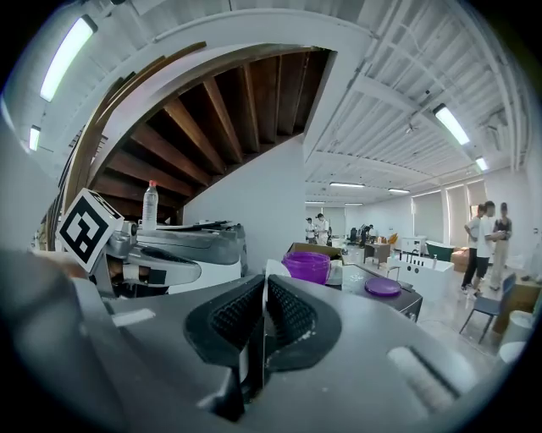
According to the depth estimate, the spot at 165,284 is 0.13 m from the camera.
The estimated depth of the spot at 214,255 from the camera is 0.43 m.
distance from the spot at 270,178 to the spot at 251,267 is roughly 1.19 m
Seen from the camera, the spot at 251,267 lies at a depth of 1.55 m.
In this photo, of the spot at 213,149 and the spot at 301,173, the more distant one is the spot at 301,173.
